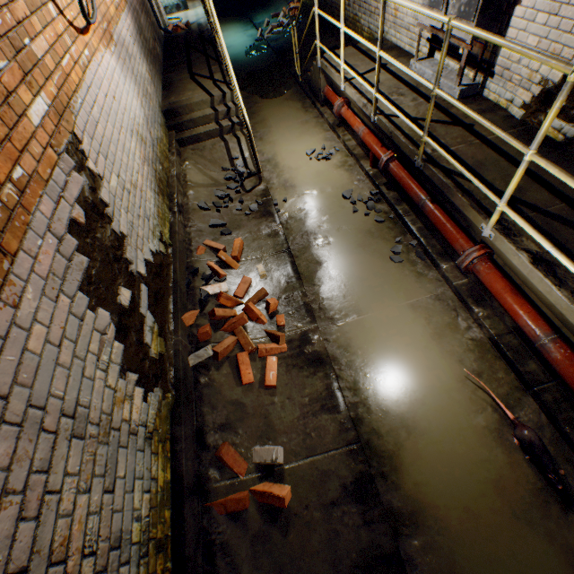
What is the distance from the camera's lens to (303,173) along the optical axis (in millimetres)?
5234

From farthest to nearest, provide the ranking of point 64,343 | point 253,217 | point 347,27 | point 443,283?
point 347,27 → point 253,217 → point 443,283 → point 64,343

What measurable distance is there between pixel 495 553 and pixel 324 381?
1747 mm

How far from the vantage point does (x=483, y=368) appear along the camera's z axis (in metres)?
2.88

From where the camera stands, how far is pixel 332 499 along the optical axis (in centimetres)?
236

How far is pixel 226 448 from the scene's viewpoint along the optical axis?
238 cm

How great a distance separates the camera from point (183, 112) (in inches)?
215

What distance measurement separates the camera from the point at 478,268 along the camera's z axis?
2988mm

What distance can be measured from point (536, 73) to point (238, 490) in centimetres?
516

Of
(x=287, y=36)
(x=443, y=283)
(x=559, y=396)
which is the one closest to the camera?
(x=559, y=396)

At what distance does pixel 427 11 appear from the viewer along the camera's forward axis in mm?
2596

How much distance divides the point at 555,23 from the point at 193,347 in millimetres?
4908

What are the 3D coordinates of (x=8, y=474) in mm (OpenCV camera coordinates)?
(-1039, 701, 1070)

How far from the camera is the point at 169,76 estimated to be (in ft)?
21.1

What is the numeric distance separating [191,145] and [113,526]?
18.7ft

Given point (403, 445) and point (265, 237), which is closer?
point (403, 445)

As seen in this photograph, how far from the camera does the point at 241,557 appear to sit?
2.06 metres

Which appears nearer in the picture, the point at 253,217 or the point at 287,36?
the point at 253,217

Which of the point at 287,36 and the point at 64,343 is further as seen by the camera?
the point at 287,36

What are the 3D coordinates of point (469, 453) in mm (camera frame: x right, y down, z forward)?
(1596, 1455, 2510)

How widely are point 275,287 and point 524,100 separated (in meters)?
3.69

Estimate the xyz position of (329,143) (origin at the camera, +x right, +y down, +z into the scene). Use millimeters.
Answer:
(840, -2821, 5660)

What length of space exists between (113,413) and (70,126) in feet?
6.80
